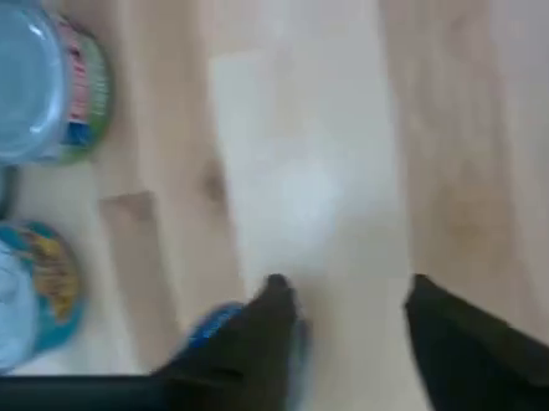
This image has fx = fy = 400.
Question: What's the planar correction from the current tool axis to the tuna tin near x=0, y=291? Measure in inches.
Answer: left: 6.7 inches, down: 1.8 inches

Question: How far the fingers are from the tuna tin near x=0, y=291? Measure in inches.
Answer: 7.7 inches

